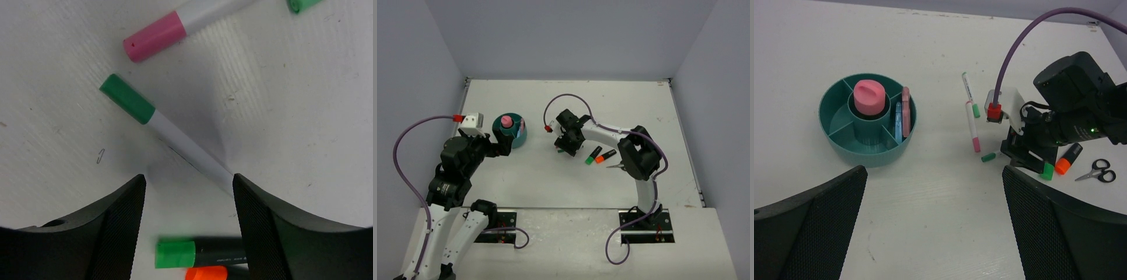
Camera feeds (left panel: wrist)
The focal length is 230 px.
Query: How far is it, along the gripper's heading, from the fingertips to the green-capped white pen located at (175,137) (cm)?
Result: 1.4
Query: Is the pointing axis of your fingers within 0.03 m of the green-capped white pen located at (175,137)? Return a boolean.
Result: true
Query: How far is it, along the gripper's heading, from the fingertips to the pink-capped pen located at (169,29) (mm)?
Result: 30
